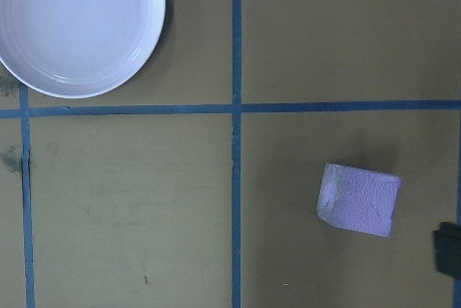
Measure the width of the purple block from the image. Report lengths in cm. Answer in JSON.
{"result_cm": 7.6}
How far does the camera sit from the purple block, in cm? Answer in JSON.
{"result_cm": 44.1}
